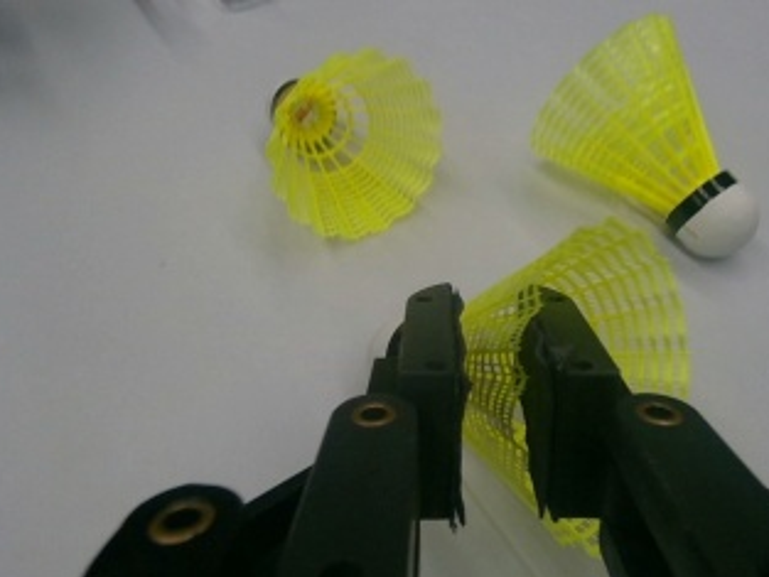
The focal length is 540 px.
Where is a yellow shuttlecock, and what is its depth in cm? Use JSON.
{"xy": [352, 148], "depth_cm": 22.0}
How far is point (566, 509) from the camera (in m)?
0.079
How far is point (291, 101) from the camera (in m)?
0.199
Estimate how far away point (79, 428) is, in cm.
15.8
